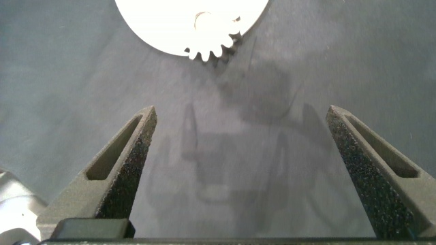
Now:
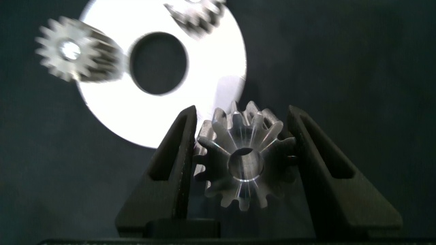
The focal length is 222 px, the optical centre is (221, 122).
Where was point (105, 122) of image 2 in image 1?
[136, 27]
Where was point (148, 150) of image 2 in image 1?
[174, 59]
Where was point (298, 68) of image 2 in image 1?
out of view
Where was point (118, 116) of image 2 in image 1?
[147, 21]
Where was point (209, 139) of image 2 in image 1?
moved
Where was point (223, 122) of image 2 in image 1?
moved
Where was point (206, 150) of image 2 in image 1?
moved
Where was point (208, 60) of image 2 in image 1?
out of view
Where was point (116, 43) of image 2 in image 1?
out of view
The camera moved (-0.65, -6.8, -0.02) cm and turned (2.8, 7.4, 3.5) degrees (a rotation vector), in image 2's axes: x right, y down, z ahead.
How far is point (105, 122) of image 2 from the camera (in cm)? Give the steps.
In image 1: (136, 27)
Lens distortion: small
Without the rotation = (136, 27) rotated by (-2.8, -7.4, -3.5) degrees = (98, 41)
Disparity in y = 41 - 122 = -81 px
Pixels from centre = 41 - 122 = -81 px
Depth = (focal length * move down - pixels from centre * move ahead) / disparity = (222 * (-6.8) - (-81) * (-0.02)) / (-81) = (-1509.6 - 1.62) / (-81) = -1511.22 / (-81) = 18.7 cm
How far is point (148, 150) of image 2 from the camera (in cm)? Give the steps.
In image 1: (174, 59)
Lens distortion: small
Without the rotation = (174, 59) rotated by (-2.8, -7.4, -3.5) degrees = (140, 72)
Disparity in y = 72 - 150 = -78 px
Pixels from centre = 72 - 122 = -50 px
Depth = (focal length * move down - pixels from centre * move ahead) / disparity = (222 * (-6.8) - (-50) * (-0.02)) / (-78) = (-1509.6 - 1) / (-78) = -1510.6 / (-78) = 19.4 cm
